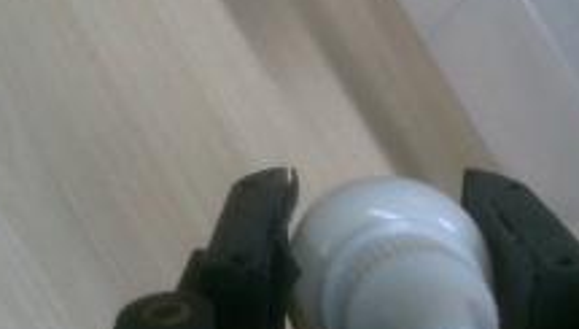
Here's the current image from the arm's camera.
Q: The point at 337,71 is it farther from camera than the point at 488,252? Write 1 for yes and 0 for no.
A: 1
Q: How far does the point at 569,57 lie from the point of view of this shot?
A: 127 millimetres
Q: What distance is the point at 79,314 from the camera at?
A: 214 millimetres
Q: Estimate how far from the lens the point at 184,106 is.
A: 217 millimetres
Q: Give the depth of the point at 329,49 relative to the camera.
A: 219 millimetres
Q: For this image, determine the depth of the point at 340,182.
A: 218 millimetres
